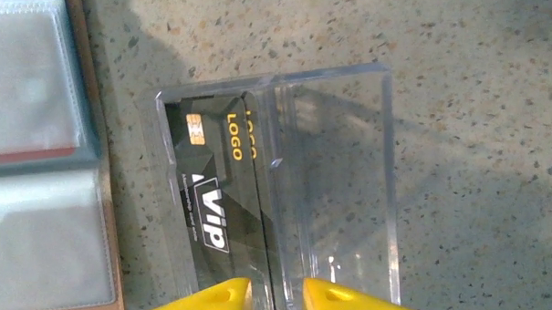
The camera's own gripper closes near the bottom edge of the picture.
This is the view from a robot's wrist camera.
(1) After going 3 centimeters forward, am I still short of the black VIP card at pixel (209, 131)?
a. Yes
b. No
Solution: a.
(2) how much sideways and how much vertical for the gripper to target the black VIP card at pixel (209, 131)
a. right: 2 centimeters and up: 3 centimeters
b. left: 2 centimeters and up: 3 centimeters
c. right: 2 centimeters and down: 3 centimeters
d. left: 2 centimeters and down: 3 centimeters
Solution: b.
